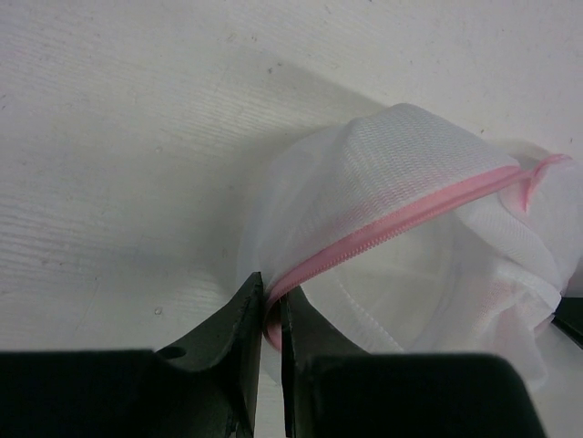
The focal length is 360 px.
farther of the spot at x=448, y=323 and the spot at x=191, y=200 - The spot at x=448, y=323.
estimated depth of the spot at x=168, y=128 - 17.9 cm.
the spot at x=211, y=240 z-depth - 19.6 cm.
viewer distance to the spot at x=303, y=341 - 8.2 cm.
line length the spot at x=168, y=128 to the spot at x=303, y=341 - 13.9 cm.
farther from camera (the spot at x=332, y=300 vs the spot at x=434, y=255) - The spot at x=434, y=255.
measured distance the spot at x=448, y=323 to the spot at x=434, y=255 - 6.2 cm.
